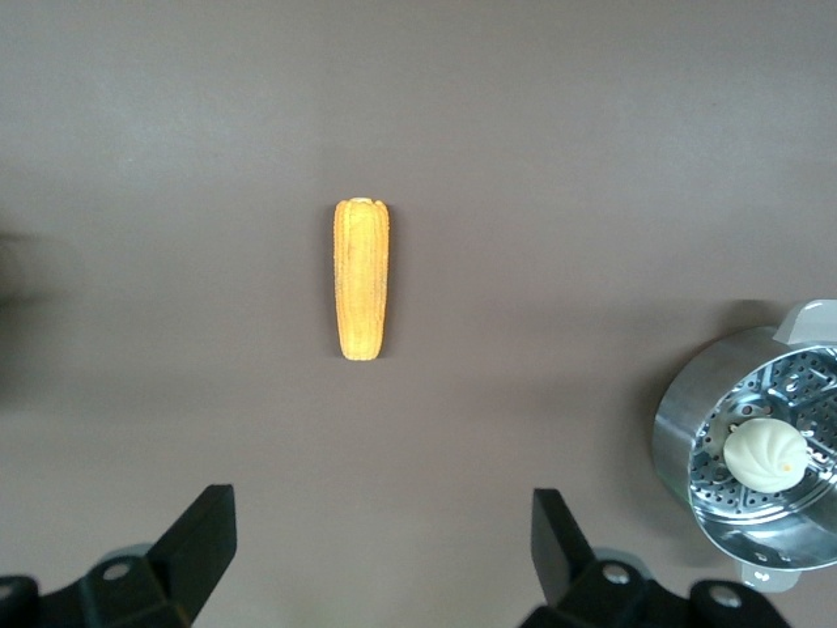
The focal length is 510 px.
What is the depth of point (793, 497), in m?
0.568
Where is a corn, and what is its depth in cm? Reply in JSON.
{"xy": [361, 219], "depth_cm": 45.7}
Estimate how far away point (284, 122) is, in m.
0.478
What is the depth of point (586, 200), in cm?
50.2
